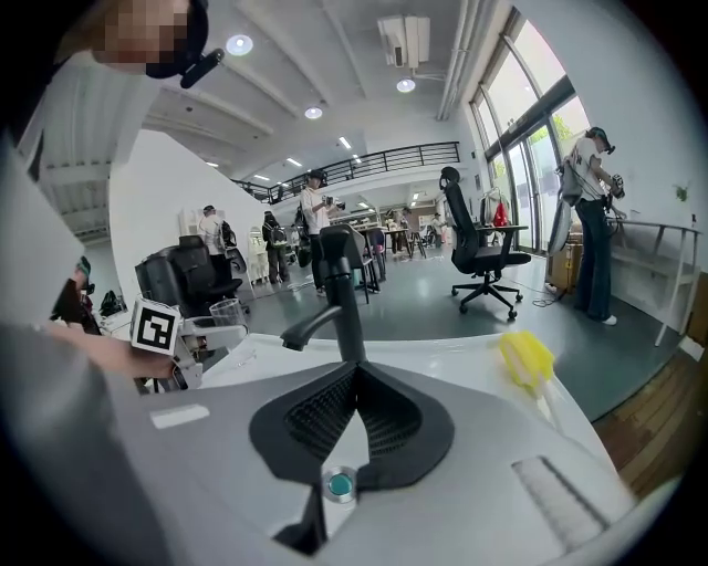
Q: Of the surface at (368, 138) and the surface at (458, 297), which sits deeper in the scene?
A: The surface at (368, 138).
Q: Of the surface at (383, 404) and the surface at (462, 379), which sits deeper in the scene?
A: The surface at (462, 379).
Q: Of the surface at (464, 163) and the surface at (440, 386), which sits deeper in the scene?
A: The surface at (464, 163).
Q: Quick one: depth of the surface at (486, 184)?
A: ~3.42 metres.
